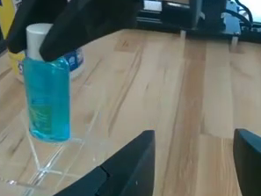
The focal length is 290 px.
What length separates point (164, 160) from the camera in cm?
32.9

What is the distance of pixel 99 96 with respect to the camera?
431 mm

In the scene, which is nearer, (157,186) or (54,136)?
(54,136)

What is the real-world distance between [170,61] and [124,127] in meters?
0.189

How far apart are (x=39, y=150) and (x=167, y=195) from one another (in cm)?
15.8

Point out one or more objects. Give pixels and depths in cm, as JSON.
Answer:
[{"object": "small blue mouthwash bottle", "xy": [48, 85], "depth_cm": 21.0}]

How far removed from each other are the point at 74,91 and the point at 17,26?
24.5cm

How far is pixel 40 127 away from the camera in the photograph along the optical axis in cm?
22.6

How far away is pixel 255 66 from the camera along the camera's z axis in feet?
1.616

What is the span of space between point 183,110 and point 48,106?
0.226 metres

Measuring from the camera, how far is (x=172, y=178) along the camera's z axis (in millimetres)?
308

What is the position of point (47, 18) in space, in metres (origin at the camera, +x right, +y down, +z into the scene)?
(-0.061, -0.059, 0.221)

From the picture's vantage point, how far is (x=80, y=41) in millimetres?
205

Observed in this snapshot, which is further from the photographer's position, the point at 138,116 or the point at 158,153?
the point at 138,116

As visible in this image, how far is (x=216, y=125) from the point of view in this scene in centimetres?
37.2

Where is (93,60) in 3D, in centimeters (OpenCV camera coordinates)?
(-6.3, -6.7, 51.6)

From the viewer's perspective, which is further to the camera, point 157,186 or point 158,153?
point 158,153

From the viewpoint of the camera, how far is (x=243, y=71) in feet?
1.572
